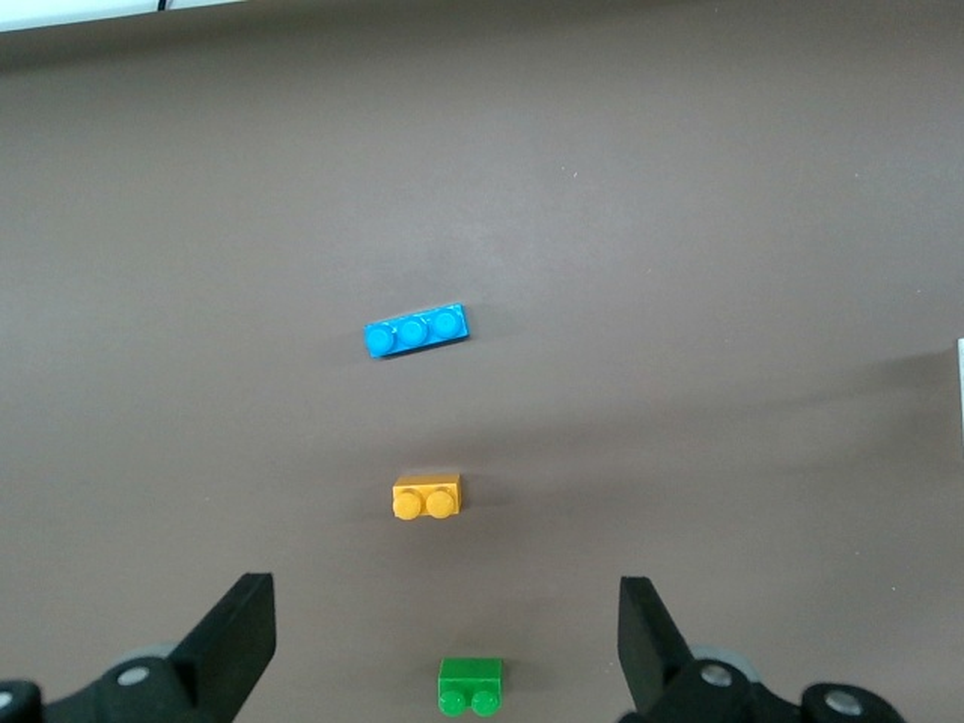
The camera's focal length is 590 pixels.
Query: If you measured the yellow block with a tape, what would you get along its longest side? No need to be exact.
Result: Along its longest axis, the yellow block measures 6 cm.
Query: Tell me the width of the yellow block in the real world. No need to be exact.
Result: Measured across, the yellow block comes to 4 cm.
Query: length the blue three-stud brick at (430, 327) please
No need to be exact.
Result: Measured along its longest side, the blue three-stud brick at (430, 327) is about 10 cm.
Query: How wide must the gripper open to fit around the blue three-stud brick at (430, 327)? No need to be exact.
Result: Edge to edge, the blue three-stud brick at (430, 327) spans 3 cm.
